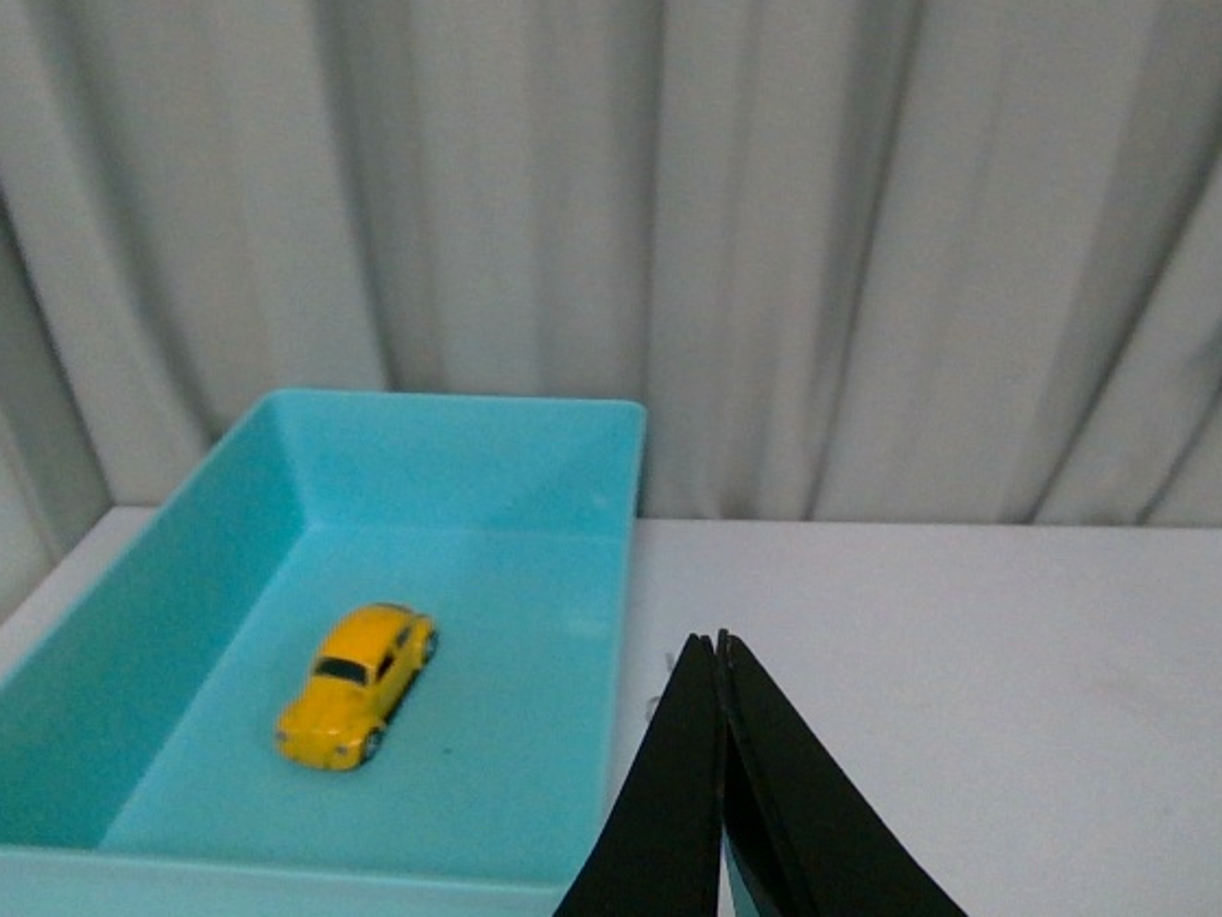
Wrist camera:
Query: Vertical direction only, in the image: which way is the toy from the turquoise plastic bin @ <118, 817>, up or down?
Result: up
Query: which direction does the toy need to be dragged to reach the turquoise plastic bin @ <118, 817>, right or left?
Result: left
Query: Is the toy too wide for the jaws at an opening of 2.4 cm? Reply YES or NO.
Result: YES.
